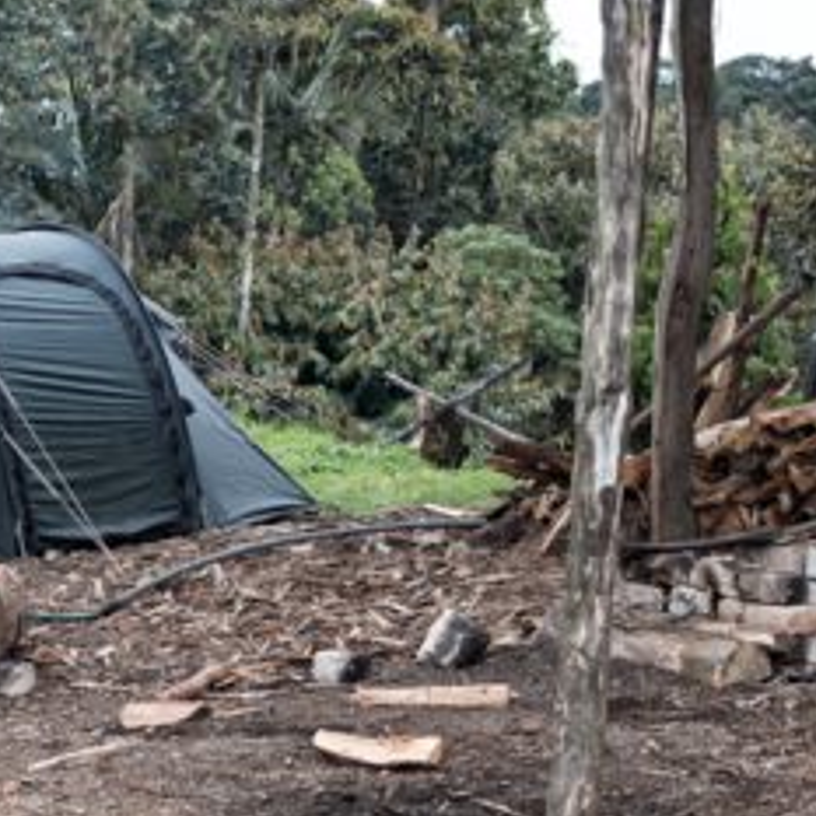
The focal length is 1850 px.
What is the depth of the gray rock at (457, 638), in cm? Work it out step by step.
Edge pixels: (420, 641), (490, 641)
True size ≈ 27.4 cm
Apparent size = 490 - 420 = 70 px
Distance from the camera = focal length · true size / apparent size = 1850 · 27.4 / 70 = 724.1 cm
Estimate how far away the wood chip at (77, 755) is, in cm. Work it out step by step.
Edge pixels: (26, 772), (140, 739)
True size ≈ 40.3 cm
Apparent size = √((140 - 26)² + (772 - 739)²) = 119 px
Distance from the camera = focal length · true size / apparent size = 1850 · 40.3 / 119 = 626.5 cm
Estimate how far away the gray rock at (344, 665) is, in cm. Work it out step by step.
Edge pixels: (309, 667), (370, 667)
True size ≈ 23.6 cm
Apparent size = 370 - 309 = 61 px
Distance from the camera = focal length · true size / apparent size = 1850 · 23.6 / 61 = 715.7 cm
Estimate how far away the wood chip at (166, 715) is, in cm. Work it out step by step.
Edge pixels: (117, 715), (201, 714)
True size ≈ 30.6 cm
Apparent size = √((201 - 117)² + (715 - 714)²) = 84 px
Distance from the camera = focal length · true size / apparent size = 1850 · 30.6 / 84 = 673.9 cm
